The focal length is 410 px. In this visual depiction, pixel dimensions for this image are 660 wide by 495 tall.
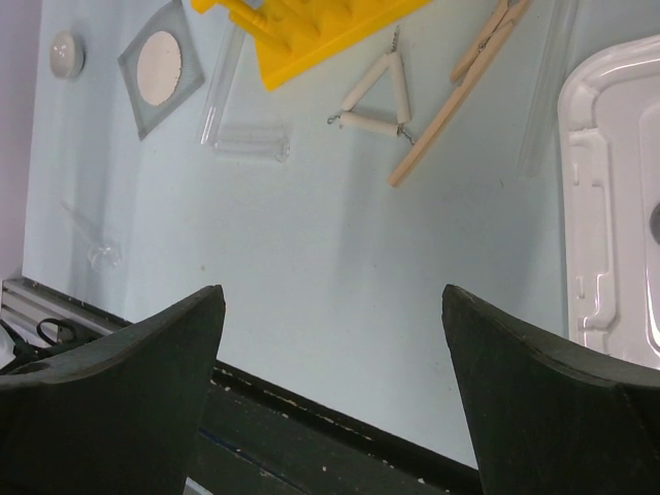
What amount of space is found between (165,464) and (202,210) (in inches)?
14.58

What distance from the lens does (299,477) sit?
37.3cm

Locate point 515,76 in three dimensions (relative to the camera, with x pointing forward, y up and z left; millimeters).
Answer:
(279, 121, -126)

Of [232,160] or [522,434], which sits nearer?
[522,434]

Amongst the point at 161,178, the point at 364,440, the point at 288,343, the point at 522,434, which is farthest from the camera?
the point at 161,178

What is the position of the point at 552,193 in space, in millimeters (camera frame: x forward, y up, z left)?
(268, 38, -146)

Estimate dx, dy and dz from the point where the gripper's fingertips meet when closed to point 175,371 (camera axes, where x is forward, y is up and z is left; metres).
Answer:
(-0.045, -0.015, 0.040)

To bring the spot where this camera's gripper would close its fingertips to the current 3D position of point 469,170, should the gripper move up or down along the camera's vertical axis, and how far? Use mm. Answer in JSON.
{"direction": "up", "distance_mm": 75}

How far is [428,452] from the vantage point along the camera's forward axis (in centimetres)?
31.6

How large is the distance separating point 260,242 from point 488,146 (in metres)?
0.23

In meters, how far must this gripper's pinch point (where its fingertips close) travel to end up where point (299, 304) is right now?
0.23

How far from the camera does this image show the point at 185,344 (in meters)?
0.11

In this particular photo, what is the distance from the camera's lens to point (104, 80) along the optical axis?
1.763 ft

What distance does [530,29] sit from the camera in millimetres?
274

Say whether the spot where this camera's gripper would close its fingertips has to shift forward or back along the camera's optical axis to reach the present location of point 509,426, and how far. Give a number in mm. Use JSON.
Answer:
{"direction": "back", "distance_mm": 58}

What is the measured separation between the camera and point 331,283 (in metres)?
0.36

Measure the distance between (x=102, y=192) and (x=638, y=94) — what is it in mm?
581

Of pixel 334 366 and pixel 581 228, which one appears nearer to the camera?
pixel 581 228

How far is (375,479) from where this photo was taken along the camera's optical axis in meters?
0.33

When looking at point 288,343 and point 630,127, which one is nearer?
point 630,127

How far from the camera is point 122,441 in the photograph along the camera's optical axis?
0.08m

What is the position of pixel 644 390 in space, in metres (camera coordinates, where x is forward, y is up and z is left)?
(0.052, -0.018, -0.041)

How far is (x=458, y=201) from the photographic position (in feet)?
0.98

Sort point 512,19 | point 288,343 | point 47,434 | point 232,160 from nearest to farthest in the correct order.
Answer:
point 47,434
point 512,19
point 288,343
point 232,160

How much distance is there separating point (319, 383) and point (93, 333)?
1.176 feet

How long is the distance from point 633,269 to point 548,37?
0.531 feet

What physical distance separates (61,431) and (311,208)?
1.028 feet
